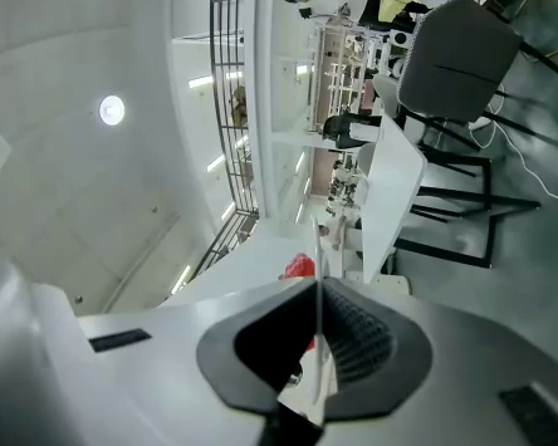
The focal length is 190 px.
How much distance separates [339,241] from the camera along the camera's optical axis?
241.8cm

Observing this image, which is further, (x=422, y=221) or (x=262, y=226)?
(x=262, y=226)

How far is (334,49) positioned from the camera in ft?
8.026

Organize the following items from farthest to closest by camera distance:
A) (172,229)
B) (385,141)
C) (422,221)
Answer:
1. (172,229)
2. (422,221)
3. (385,141)

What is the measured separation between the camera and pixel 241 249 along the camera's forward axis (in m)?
2.917

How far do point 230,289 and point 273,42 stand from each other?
3.970 m

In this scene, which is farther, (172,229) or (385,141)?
(172,229)

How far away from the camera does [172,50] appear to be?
121.67 inches

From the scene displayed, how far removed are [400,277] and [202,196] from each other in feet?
18.678

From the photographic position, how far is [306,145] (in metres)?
3.434

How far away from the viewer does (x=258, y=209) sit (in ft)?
17.039

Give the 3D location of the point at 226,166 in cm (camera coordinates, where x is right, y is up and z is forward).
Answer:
(-136.9, 140.3, 475.5)

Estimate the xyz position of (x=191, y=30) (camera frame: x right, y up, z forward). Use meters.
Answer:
(-2.118, 3.852, 2.725)

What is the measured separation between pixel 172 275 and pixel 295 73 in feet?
24.321

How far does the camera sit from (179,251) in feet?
21.869

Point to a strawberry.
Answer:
(298, 268)

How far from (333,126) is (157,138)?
4.946m

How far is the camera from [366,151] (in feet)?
4.586
